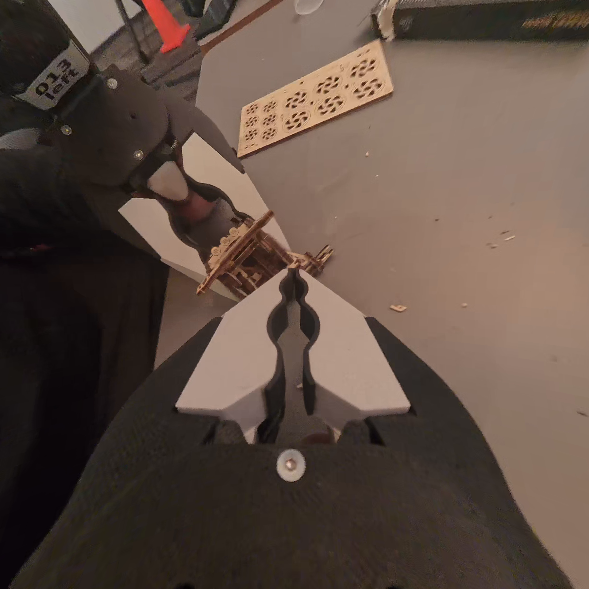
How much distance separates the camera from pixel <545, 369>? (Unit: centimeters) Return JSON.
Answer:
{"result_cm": 11.9}
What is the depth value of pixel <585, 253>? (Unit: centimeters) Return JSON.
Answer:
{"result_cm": 12.9}
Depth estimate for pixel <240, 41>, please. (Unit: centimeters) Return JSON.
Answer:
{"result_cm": 39.4}
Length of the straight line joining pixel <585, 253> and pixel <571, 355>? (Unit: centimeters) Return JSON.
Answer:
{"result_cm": 5.6}
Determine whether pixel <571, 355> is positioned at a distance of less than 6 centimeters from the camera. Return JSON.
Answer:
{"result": false}
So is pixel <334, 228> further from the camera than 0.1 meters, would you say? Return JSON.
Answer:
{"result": true}
